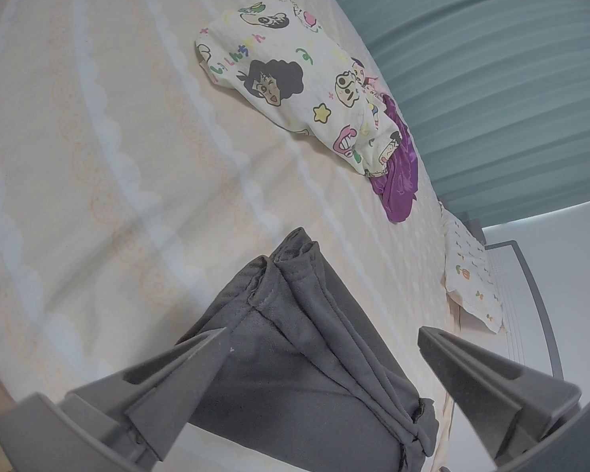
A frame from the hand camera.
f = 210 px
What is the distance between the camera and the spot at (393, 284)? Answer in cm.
32.0 cm
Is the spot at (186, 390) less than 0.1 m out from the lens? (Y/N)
Y
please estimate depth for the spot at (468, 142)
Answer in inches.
41.4 in
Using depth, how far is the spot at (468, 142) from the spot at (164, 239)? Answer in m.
1.704 m
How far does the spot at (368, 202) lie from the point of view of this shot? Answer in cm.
31.2 cm
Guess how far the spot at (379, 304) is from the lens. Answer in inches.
10.6 in
